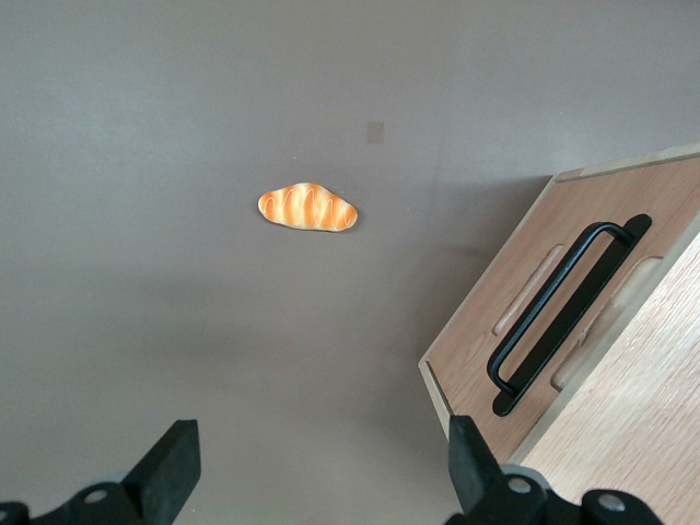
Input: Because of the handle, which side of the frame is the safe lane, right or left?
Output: left
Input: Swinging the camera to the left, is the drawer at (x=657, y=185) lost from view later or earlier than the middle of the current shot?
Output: earlier
